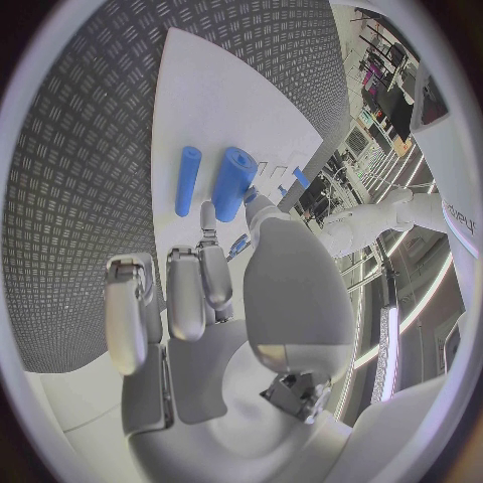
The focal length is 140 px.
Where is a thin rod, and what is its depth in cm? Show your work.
Position in the image: (187, 181)
Opposite edges: (182, 216), (192, 147)
Apparent span = sqrt((192 - 182)^2 + (216 - 147)^2) = 70 px
Actual span: about 4.9 cm
Distance from the camera = focal length * actual span / apparent span = 140 * 4.9 / 70 = 9.8 cm
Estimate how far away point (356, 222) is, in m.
0.32
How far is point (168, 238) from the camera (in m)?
0.16
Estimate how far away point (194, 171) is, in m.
0.09
